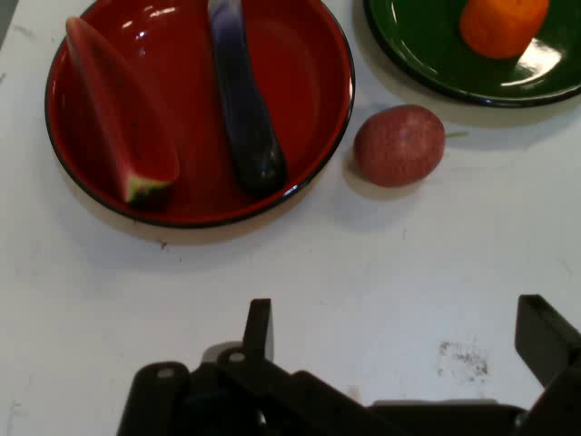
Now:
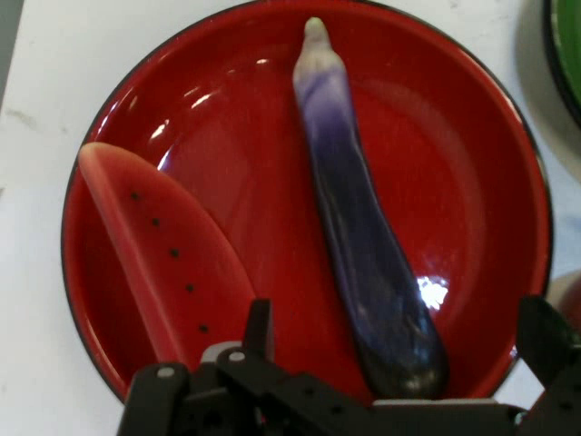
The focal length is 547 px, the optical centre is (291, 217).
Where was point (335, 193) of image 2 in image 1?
[226, 69]
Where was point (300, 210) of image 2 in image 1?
[209, 94]
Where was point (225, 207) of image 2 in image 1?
[158, 90]
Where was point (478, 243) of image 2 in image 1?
[318, 115]
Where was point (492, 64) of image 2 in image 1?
[338, 16]
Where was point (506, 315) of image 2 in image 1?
[325, 145]
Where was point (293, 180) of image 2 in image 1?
[206, 76]
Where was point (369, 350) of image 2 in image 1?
[238, 155]
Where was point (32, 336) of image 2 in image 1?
[16, 165]
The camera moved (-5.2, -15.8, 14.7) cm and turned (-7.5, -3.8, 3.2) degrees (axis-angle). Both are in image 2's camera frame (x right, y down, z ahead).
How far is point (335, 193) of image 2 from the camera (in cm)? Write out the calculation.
In image 1: (226, 69)
Lens distortion: small
With the camera's turn undone = (226, 69) rotated by (7.5, 3.8, -3.2) degrees = (250, -7)
Shift in y = -7 − 193 = -200 px
Pixels from centre = -7 − 217 = -224 px
Depth = (focal length × move down − pixels from centre × move ahead) ÷ shift = (547 × (-15.8) − (-224) × 14.7) ÷ (-200) = (-8642.6 − (-3292.8)) ÷ (-200) = -5349.8 ÷ (-200) = 26.7 cm
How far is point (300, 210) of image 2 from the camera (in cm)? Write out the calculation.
In image 1: (209, 94)
Lens distortion: small
With the camera's turn undone = (209, 94) rotated by (7.5, 3.8, -3.2) degrees = (234, 21)
Shift in y = 21 − 210 = -189 px
Pixels from centre = 21 − 217 = -196 px
Depth = (focal length × move down − pixels from centre × move ahead) ÷ shift = (547 × (-15.8) − (-196) × 14.7) ÷ (-189) = (-8642.6 − (-2881.2)) ÷ (-189) = -5761.4 ÷ (-189) = 30.5 cm
